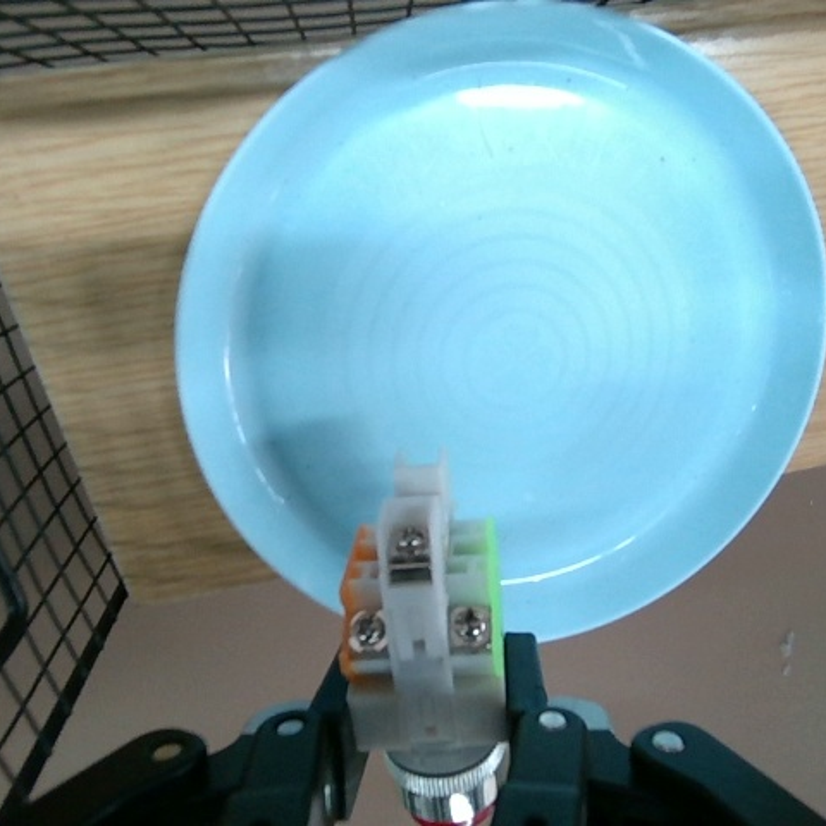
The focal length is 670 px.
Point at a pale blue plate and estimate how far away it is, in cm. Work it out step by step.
Pixel: (517, 241)
Edge pixels: (185, 268), (822, 359)
Span in pixels = √((822 - 185)² + (359 - 268)²) = 643 px
Real span ≈ 19.3 cm
Depth = focal length · real span / span in pixels = 670 · 19.3 / 643 = 20.1 cm
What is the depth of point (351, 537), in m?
0.211
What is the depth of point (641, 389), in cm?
22.3
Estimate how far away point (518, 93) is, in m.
0.178
